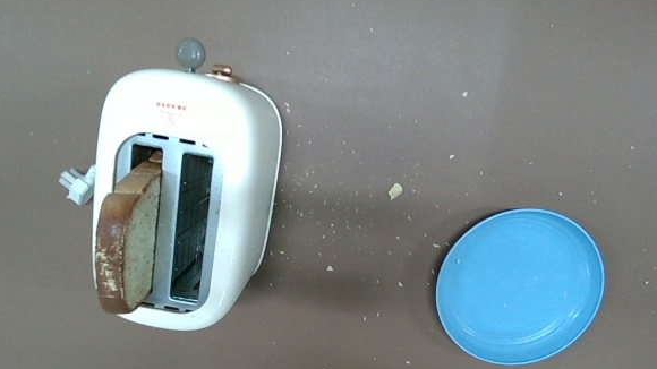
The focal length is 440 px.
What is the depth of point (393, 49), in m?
0.476
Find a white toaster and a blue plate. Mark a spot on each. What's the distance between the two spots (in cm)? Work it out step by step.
White toaster: at (238, 198), depth ≈ 36.1 cm
Blue plate: at (521, 284), depth ≈ 53.5 cm
Difference in the image plane ≈ 32.4 cm
Depth difference = 53.5 − 36.1 = 17.4 cm
Total distance = √(difference in the image plane² + depth difference²) = √(32.4² + 17.4²) = 36.8 cm
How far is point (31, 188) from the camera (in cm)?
52.5
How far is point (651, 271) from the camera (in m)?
0.531
